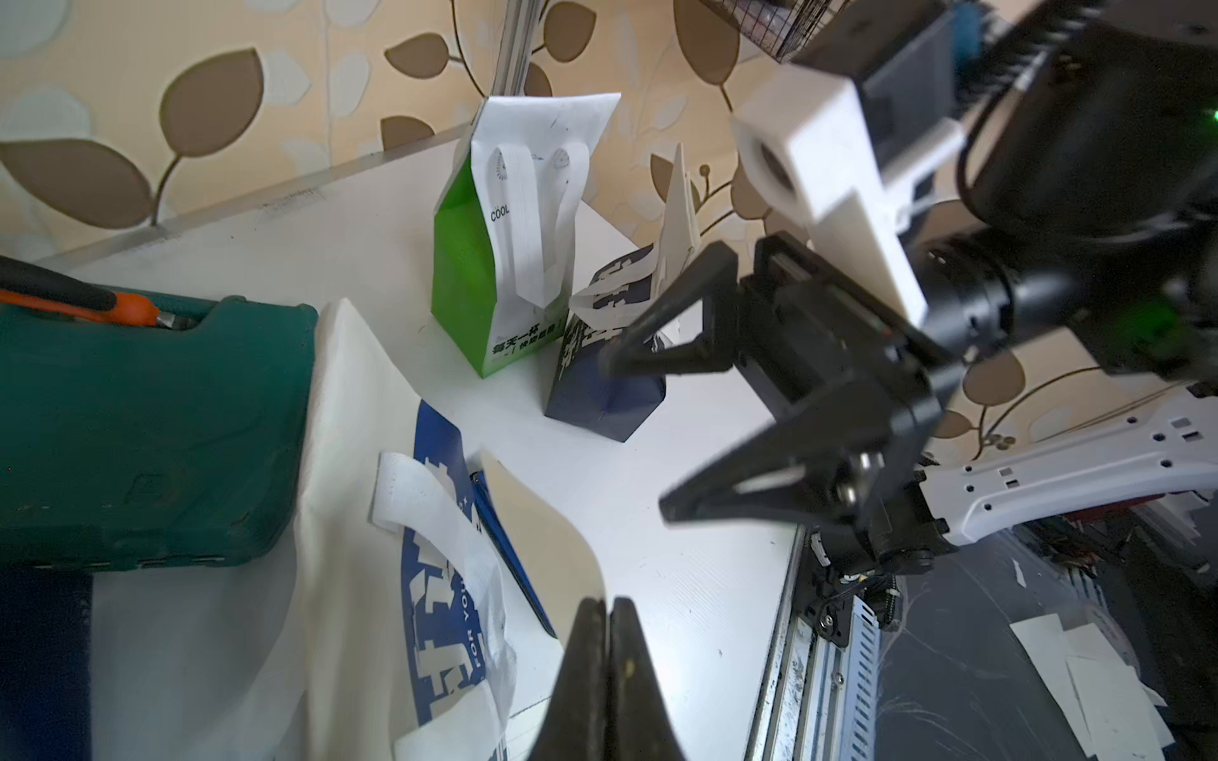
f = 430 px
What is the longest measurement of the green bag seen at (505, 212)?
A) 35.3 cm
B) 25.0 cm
B

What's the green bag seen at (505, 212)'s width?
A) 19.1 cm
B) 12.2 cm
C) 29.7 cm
B

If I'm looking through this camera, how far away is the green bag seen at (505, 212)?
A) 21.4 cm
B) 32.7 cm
B

